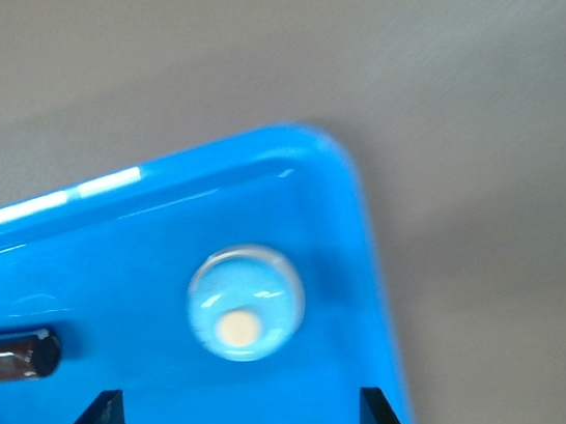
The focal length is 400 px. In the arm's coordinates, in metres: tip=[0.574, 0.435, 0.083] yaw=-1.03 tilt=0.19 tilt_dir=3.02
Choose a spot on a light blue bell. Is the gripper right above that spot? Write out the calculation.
Light blue bell: pixel (245, 304)
Where the gripper would land: (256, 343)
Gap right in the picture ≈ -0.006 m
Gap up in the picture ≈ 0.021 m
Picture right, in the arm's axes = (cos(yaw), sin(yaw)) = (cos(-1.03), sin(-1.03)) = (0.515, -0.857)
Picture up, in the arm's axes = (-sin(yaw), cos(yaw)) = (0.857, 0.515)
Move = gap right * picture right + gap up * picture up = -0.006 * (0.515, -0.857) + 0.021 * (0.857, 0.515) = (0.015, 0.016) m
Target = tip + move = (0.574, 0.435) + (0.015, 0.016) = (0.589, 0.451) m
Distance to move = sqrt(0.015^2 + 0.016^2) = 0.022 m
Lined up (within 0.02 m)? 0.022 >= 0.02, so no
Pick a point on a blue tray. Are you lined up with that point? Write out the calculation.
Blue tray: pixel (151, 218)
Where the gripper would land: (256, 343)
Gap right in the picture ≈ -0.065 m
Gap up in the picture ≈ 0.058 m
Picture right, in the arm's axes = (cos(yaw), sin(yaw)) = (cos(-1.03), sin(-1.03)) = (0.515, -0.857)
Picture up, in the arm's axes = (-sin(yaw), cos(yaw)) = (0.857, 0.515)
Move = gap right * picture right + gap up * picture up = -0.065 * (0.515, -0.857) + 0.058 * (0.857, 0.515) = (0.016, 0.086) m
Target = tip + move = (0.574, 0.435) + (0.016, 0.086) = (0.590, 0.521) m
Distance to move = sqrt(0.016^2 + 0.086^2) = 0.087 m
Lined up (within 0.02 m)? 0.087 >= 0.02, so no
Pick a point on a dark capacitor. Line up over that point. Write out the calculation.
Dark capacitor: pixel (1, 357)
Where the gripper would land: (256, 343)
Gap right in the picture ≈ -0.157 m
Gap up in the picture ≈ -0.023 m
Picture right, in the arm's axes = (cos(yaw), sin(yaw)) = (cos(-1.03), sin(-1.03)) = (0.515, -0.857)
Picture up, in the arm's axes = (-sin(yaw), cos(yaw)) = (0.857, 0.515)
Move = gap right * picture right + gap up * picture up = -0.157 * (0.515, -0.857) + (-0.023) * (0.857, 0.515) = (-0.101, 0.123) m
Target = tip + move = (0.574, 0.435) + (-0.101, 0.123) = (0.473, 0.558) m
Distance to move = sqrt((-0.101)^2 + 0.123^2) = 0.159 m
Lined up before moving (within 0.02 m)? 0.159 >= 0.02, so no
